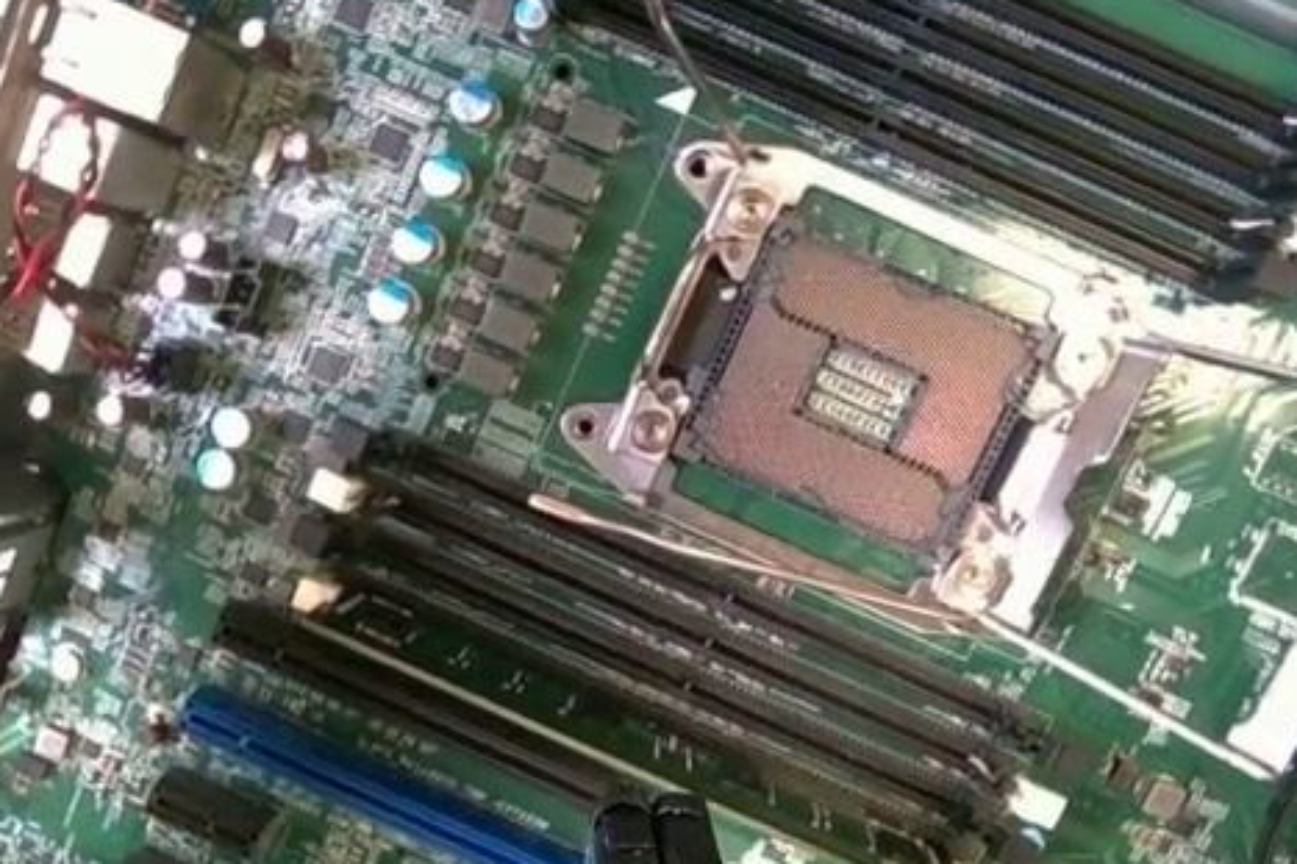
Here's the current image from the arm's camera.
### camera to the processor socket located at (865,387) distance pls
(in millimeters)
approximately 215 mm

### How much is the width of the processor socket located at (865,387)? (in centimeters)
approximately 5.9 cm

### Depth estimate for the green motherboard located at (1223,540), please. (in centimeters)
approximately 21.3 cm

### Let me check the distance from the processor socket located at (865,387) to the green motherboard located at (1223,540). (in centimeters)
approximately 7.7 cm

